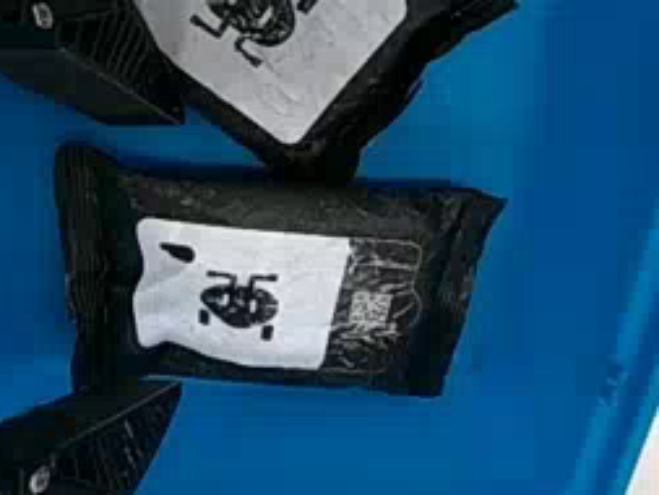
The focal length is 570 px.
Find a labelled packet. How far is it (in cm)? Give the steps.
Position in the image: (253, 282)
Edge pixels: (65, 265), (467, 310)
Span in the image = sqrt((467 - 65)**2 + (310 - 265)**2) = 405 px
True span ~ 13.9 cm
Depth = focal length * true span / span in the image = 570 * 13.9 / 405 = 19.6 cm
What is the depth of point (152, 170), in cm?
18.7
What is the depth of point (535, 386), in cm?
20.8
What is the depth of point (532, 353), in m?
0.210
